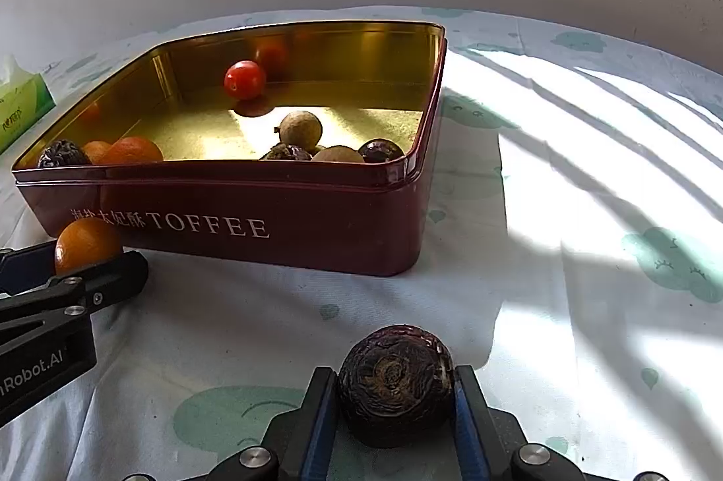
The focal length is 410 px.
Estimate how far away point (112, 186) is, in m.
0.142
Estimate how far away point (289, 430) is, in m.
0.085
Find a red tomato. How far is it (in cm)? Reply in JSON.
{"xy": [246, 80], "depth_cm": 24.8}
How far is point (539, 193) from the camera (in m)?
0.189
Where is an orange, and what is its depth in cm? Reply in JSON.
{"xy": [88, 241], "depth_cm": 13.8}
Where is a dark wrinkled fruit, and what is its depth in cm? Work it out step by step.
Pixel: (396, 377)
Opposite edges: (377, 330), (415, 437)
Span in the image = √((415 - 377)² + (437 - 330)²) = 114 px
Real span ≈ 3.2 cm
Depth = focal length · real span / span in the image = 410 · 3.2 / 114 = 11.5 cm
